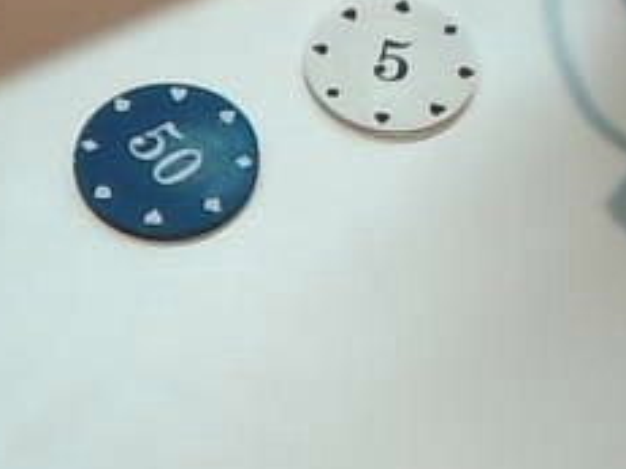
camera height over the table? about 8.2 inches
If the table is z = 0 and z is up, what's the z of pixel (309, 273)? about 0.0 inches
